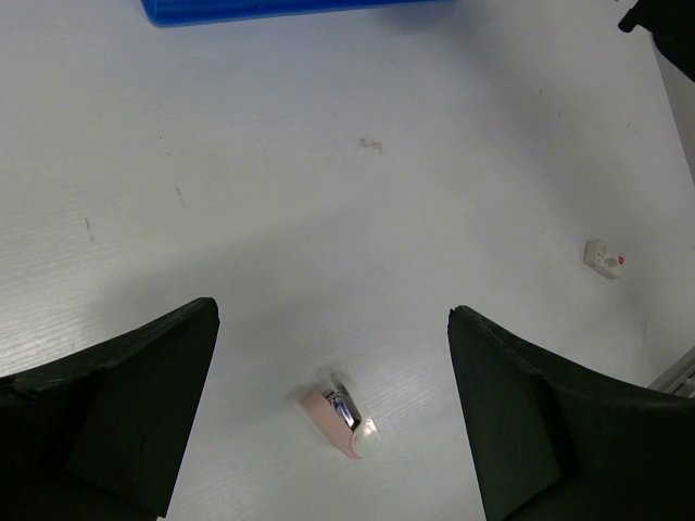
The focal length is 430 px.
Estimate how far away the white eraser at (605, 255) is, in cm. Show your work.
Actual span ≈ 3.6 cm
Edge pixels: (595, 271), (611, 247)
Apparent span = √((611 - 595)² + (271 - 247)²) = 29 px
Depth = focal length · actual span / apparent span = 430 · 3.6 / 29 = 53.4 cm
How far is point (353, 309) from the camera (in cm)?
36.8
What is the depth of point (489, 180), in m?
0.456
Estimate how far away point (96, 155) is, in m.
0.292
